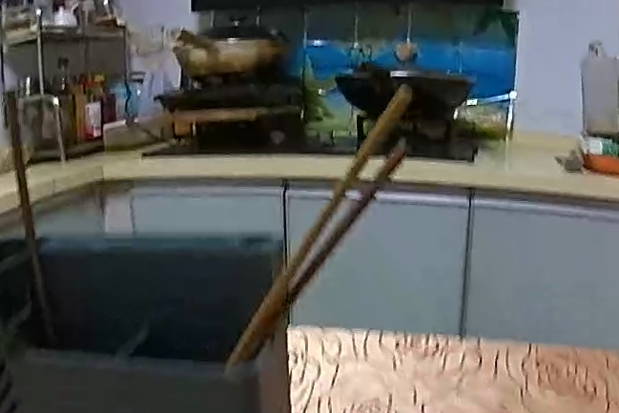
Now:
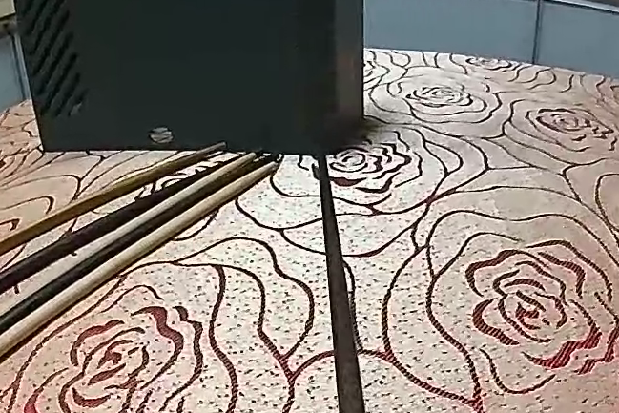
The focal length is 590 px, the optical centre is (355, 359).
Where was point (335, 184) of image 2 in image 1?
out of view
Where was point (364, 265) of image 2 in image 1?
out of view
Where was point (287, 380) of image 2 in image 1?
out of view
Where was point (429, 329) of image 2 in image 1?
out of view
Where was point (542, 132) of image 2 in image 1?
out of view
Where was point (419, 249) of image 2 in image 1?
out of view
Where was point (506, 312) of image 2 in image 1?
out of view
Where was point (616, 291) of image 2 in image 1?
out of view
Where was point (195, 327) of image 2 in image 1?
out of view
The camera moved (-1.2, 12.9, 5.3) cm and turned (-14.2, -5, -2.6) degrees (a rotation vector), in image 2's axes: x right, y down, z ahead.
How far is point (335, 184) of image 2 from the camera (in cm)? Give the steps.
Match in image 1: out of view, so can't triangulate
Depth by eye ≈ 27.1 cm
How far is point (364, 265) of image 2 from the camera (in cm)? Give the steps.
Match in image 1: out of view, so can't triangulate
Depth by eye ≈ 21.5 cm
